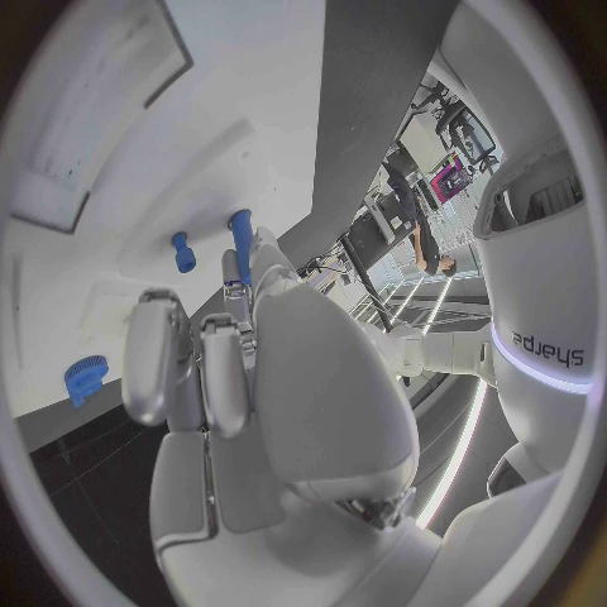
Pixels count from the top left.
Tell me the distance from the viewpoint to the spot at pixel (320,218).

approximately 11.8 inches

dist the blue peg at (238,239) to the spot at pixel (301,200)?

approximately 4.1 inches

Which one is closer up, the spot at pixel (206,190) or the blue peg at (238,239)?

the spot at pixel (206,190)

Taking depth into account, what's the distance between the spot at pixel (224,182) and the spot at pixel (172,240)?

approximately 2.0 inches

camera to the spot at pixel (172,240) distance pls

approximately 3.9 inches

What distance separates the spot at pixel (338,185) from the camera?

approximately 8.9 inches

